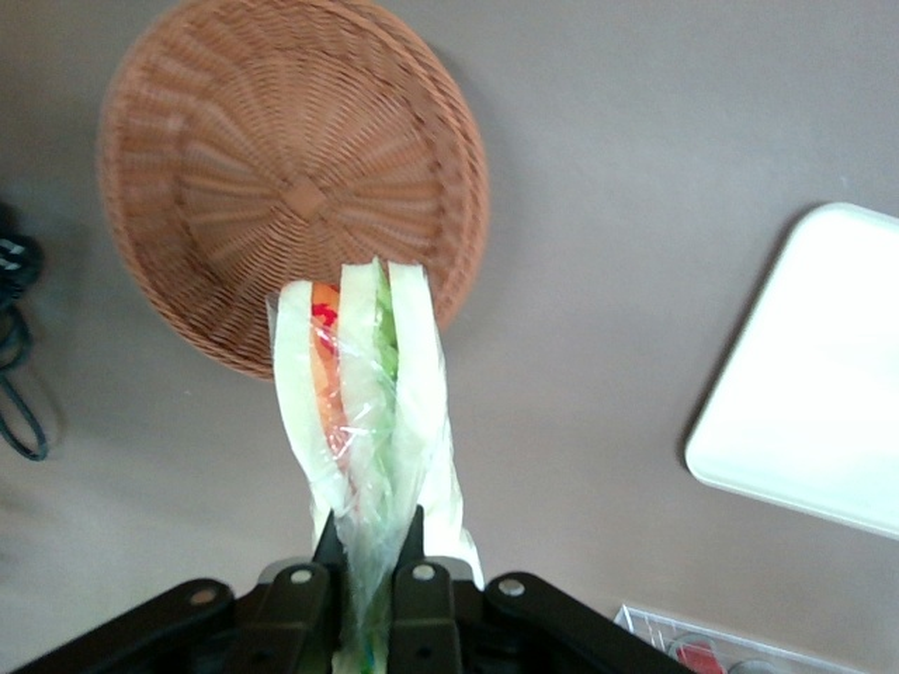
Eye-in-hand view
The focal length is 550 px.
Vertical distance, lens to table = 0.46 metres
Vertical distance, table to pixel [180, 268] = 0.03 metres
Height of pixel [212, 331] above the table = 0.05 metres
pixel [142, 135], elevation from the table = 0.04 metres
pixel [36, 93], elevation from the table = 0.00 metres
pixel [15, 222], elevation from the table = 0.00 metres
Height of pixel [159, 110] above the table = 0.03 metres
